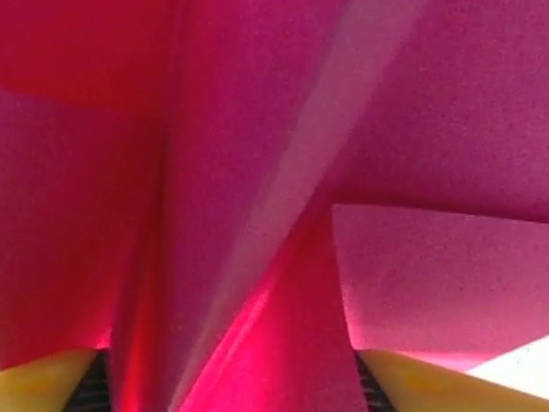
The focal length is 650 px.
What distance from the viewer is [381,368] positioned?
0.278 ft

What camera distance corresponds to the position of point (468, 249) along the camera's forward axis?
0.09 metres

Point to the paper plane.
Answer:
(230, 33)

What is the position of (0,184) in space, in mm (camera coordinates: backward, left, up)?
(-65, 29, 2)

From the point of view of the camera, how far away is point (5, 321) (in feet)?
0.26

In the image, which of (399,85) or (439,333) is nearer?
(399,85)

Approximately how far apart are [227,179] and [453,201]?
38 millimetres

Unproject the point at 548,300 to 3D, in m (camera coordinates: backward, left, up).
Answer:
(-0.099, -0.039, -0.013)

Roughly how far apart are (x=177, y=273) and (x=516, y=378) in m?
0.06

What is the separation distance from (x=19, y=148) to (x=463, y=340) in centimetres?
7.3

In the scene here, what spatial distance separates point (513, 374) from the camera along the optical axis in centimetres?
11.0

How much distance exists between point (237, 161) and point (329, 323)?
0.03 metres

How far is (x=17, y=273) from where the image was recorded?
2.97 inches

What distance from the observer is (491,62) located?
0.08 m

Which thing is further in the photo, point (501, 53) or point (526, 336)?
point (526, 336)

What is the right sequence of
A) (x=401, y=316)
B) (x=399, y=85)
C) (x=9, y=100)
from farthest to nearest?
1. (x=401, y=316)
2. (x=399, y=85)
3. (x=9, y=100)

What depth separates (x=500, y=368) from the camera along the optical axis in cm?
10.9

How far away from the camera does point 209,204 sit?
0.07 meters
